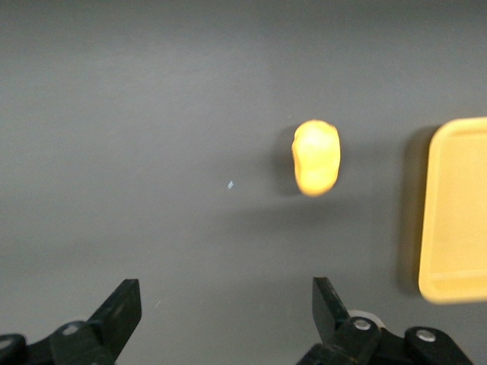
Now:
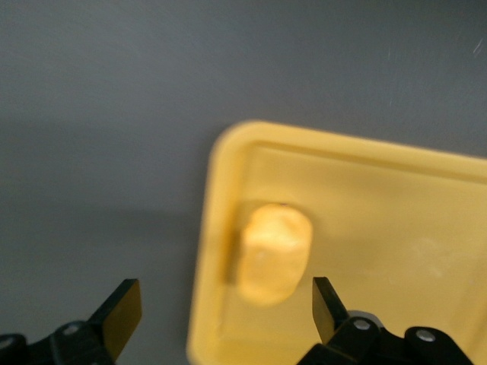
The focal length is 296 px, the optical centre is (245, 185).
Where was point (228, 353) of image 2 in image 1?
[439, 287]
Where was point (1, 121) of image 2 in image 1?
[272, 161]
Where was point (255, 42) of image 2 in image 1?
[433, 72]
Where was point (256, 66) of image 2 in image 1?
[435, 87]
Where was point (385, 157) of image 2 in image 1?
out of view
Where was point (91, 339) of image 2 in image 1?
on the gripper
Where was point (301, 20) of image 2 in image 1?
[462, 52]
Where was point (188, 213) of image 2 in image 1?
[398, 193]
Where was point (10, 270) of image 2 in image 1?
[275, 265]
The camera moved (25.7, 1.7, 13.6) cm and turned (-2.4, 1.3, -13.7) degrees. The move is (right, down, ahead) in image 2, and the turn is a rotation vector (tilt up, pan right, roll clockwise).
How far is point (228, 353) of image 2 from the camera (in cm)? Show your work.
Same point in image 1: (439, 287)
Lens distortion: small
With the camera's turn undone = (439, 287) rotated by (2.4, -1.3, 13.7) degrees = (399, 313)
Parallax in x = 399 − 228 = 171 px
Pixels from centre = 399 − 245 = 154 px
Depth = (focal length × move right − pixels from centre × move ahead) / parallax = (296 × 25.7 − 154 × 13.6) / 171 = (7607.2 − 2094.4) / 171 = 5512.8 / 171 = 32.2 cm
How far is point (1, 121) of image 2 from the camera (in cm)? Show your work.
Same point in image 1: (272, 161)
Lens distortion: small
With the camera's turn undone = (272, 161) rotated by (2.4, -1.3, 13.7) degrees = (272, 155)
Parallax in x = 272 − 1 = 271 px
Pixels from centre = 272 − 245 = 27 px
Depth = (focal length × move right − pixels from centre × move ahead) / parallax = (296 × 25.7 − 27 × 13.6) / 271 = (7607.2 − 367.2) / 271 = 7240 / 271 = 26.7 cm
